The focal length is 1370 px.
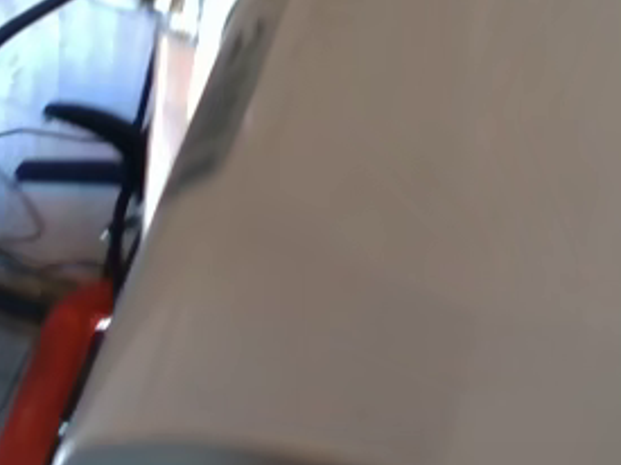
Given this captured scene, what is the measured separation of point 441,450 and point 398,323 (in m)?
0.013

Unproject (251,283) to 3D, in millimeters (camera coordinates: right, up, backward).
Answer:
(-6, -5, -143)

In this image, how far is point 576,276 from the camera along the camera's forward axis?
13.7cm

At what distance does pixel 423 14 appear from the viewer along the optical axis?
0.506 ft

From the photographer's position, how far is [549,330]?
13.4 centimetres

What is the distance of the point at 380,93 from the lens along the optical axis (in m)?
0.150

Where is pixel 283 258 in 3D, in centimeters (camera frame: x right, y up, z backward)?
(-0.3, -0.3, -14.3)

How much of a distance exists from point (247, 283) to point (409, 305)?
0.018 m

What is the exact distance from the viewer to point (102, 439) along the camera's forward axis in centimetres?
14.5

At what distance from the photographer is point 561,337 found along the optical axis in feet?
0.440

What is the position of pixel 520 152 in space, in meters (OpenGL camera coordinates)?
(0.021, 0.008, -0.143)

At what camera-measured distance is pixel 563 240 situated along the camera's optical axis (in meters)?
0.139

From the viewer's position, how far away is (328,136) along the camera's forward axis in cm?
15.0

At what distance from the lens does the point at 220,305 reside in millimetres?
144

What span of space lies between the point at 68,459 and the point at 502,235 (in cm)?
5.3

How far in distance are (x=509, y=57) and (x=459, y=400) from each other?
0.040 metres
